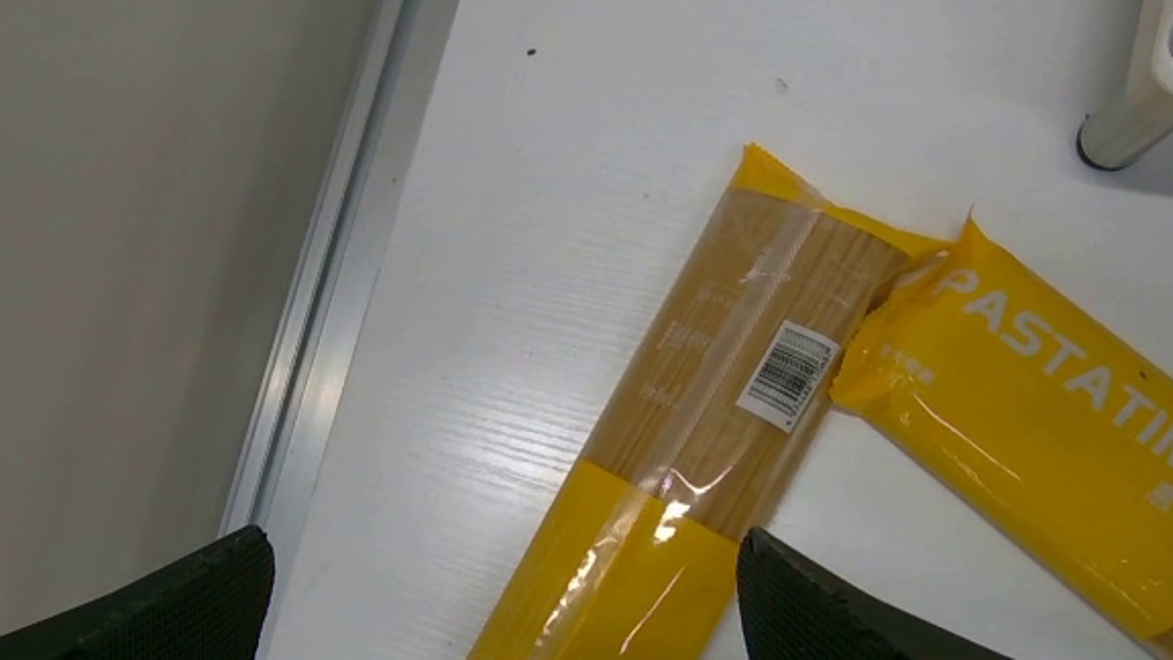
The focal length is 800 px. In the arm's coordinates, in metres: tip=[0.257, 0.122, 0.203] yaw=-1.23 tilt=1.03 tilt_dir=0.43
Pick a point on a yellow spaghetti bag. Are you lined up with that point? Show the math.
Yellow spaghetti bag: at (1027, 408)
Going straight down, the gripper lands at: (578, 551)
Error right in the image ≈ 0.167 m
Error up in the image ≈ 0.052 m
Image right, in the arm's axes = (cos(yaw), sin(yaw)) = (cos(-1.23), sin(-1.23)) = (0.334, -0.942)
Image up, in the arm's axes = (-sin(yaw), cos(yaw)) = (0.942, 0.334)
Move = error right * image right + error up * image up = 0.167 * (0.334, -0.942) + 0.052 * (0.942, 0.334) = (0.105, -0.140) m
New position = tip + move = (0.257, 0.122) + (0.105, -0.140) = (0.362, -0.018) m
Distance to move = sqrt(0.105^2 + (-0.140)^2) = 0.175 m
Lined up (within 0.02 m)? 0.175 >= 0.02, so no
